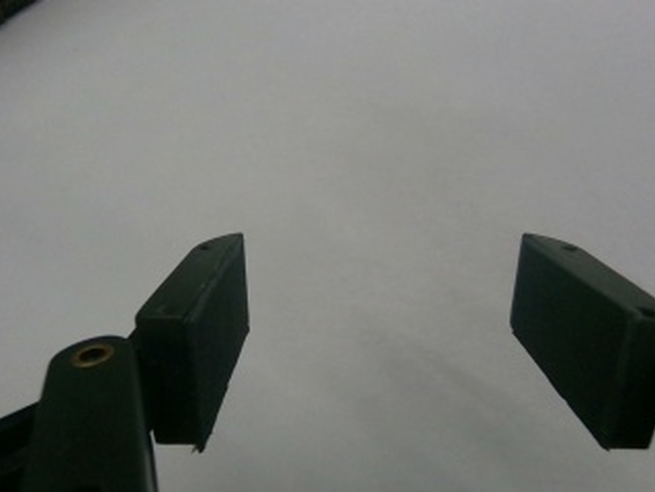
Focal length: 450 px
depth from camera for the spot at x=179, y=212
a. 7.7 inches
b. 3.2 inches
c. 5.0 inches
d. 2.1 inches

a

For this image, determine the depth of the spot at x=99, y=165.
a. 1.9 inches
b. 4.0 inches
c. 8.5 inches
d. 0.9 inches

c

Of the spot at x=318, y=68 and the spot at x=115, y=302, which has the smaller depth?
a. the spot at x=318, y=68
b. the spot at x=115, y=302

b

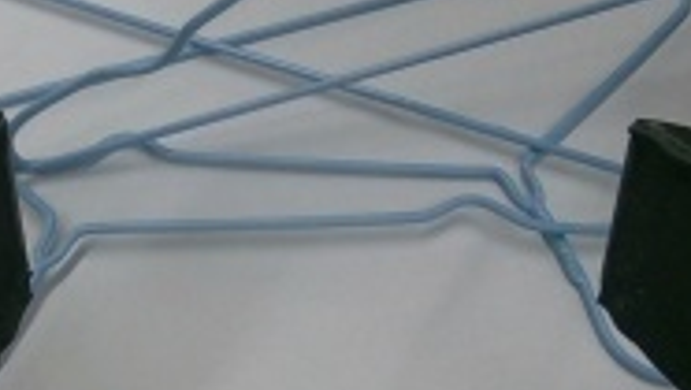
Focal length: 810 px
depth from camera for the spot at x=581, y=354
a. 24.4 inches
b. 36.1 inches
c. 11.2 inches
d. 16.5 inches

c

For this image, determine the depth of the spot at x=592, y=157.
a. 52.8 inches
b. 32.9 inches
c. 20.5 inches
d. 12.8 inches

d

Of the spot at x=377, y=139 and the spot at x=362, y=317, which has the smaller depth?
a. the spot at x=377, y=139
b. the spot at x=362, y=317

b

